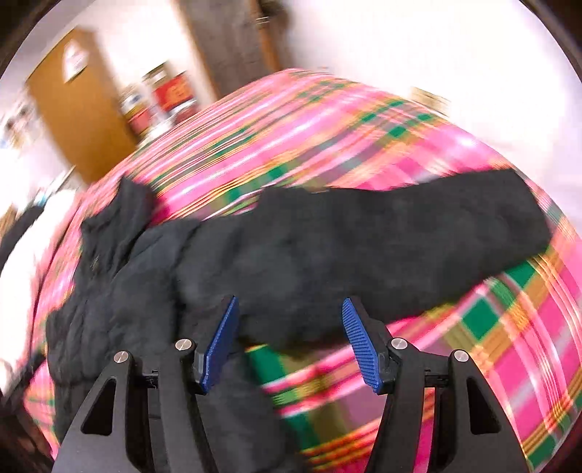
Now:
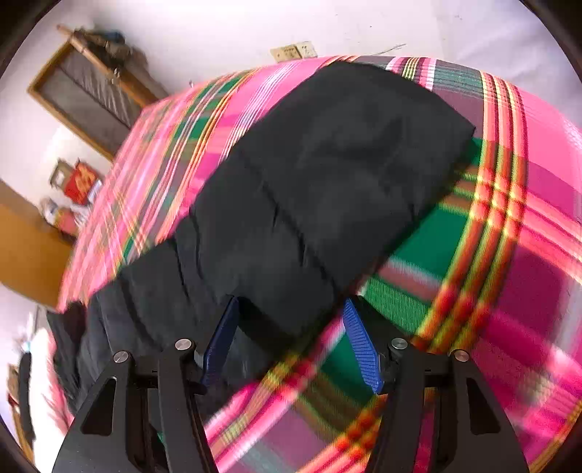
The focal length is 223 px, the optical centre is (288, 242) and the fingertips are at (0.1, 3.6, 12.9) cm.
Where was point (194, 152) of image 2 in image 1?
[387, 145]
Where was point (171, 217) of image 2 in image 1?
[354, 179]
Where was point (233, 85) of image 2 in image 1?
[427, 119]
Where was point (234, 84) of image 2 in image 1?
[427, 119]
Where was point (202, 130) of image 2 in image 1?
[399, 135]
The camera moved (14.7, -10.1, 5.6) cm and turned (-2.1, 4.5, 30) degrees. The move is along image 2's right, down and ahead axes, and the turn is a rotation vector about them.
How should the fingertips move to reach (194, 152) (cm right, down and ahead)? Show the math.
Same point in image 1: (387, 145)
Lens distortion: too large to triangulate
Estimated depth ≈ 21.8 cm
Right of the camera ≈ -10.6 cm
Down from the camera ≈ -10.1 cm
Offset = (right, down, depth) - fingertips = (-10.6, -10.1, 21.8) - (0.1, 3.6, 12.9) = (-10.7, -13.7, 8.9) cm
Between the fingers? no
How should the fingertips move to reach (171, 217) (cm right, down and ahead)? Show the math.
Same point in image 1: (354, 179)
Lens distortion: too large to triangulate
Estimated depth ≈ 21.7 cm
Right of the camera ≈ -12.8 cm
Down from the camera ≈ -2.8 cm
Offset = (right, down, depth) - fingertips = (-12.8, -2.8, 21.7) - (0.1, 3.6, 12.9) = (-12.9, -6.4, 8.8) cm
Between the fingers? no
